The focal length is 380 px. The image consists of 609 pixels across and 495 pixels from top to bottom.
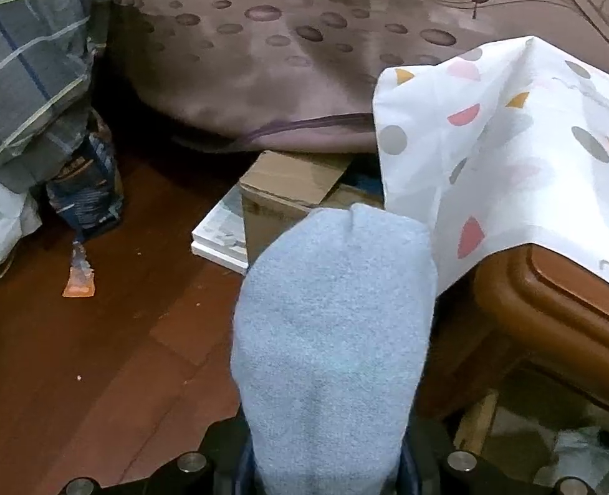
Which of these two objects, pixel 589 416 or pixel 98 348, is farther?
pixel 98 348

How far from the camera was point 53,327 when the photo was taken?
1.988 ft

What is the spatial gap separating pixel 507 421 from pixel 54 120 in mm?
733

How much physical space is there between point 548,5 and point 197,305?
0.699m

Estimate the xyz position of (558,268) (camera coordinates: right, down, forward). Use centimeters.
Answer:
(9.4, 0.5, 12.0)

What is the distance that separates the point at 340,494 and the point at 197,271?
25.90 inches

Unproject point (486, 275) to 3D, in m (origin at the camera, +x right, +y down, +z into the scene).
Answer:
(0.072, 0.010, 0.139)

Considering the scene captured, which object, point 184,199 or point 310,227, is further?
point 184,199

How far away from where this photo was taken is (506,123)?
22.0 centimetres

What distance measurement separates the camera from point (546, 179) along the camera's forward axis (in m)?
0.153

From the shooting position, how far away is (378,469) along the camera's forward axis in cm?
8.0

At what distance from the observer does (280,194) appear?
494 mm

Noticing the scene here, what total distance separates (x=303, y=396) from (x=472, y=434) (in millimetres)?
206

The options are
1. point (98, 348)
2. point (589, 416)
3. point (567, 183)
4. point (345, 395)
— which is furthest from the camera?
point (98, 348)

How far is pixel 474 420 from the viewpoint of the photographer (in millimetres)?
235

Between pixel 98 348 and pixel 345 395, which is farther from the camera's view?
pixel 98 348

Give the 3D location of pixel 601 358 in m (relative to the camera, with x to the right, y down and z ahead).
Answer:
(0.114, 0.040, 0.111)

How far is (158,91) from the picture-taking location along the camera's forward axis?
0.652 metres

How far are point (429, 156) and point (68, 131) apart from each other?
56.0 cm

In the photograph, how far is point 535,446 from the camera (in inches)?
10.69

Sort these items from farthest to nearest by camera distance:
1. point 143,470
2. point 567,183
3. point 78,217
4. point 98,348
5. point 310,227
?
point 78,217 > point 98,348 > point 143,470 > point 567,183 > point 310,227

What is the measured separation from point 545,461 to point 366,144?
0.451 meters

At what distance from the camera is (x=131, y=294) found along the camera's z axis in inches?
26.08
